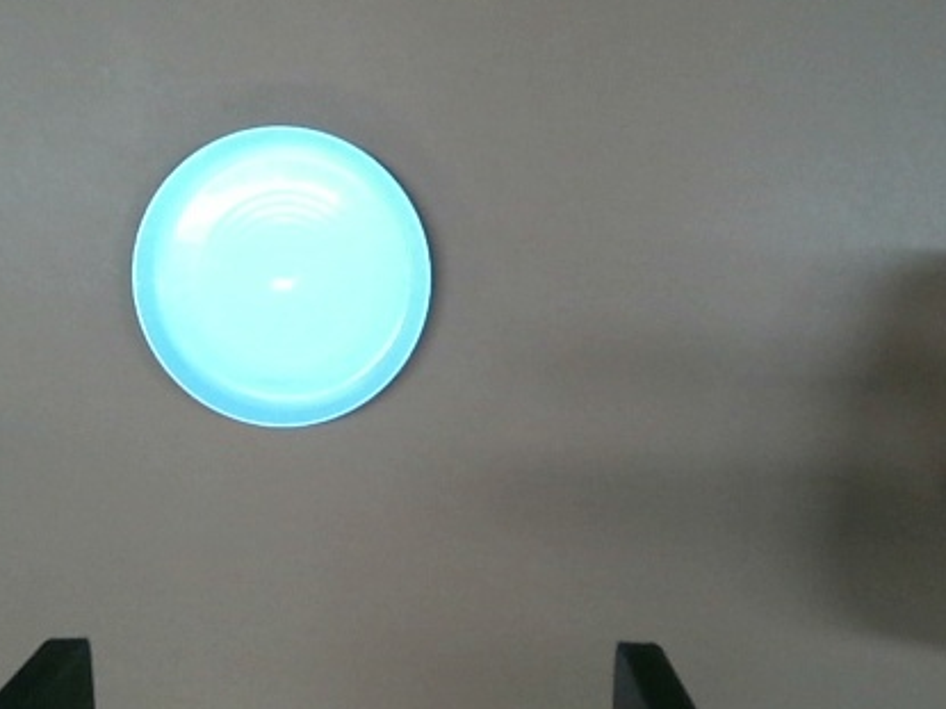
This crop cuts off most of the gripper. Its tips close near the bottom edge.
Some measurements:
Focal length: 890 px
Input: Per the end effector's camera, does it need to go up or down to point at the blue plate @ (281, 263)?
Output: up
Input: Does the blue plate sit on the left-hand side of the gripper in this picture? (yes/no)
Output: yes
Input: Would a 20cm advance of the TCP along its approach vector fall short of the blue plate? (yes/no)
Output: yes
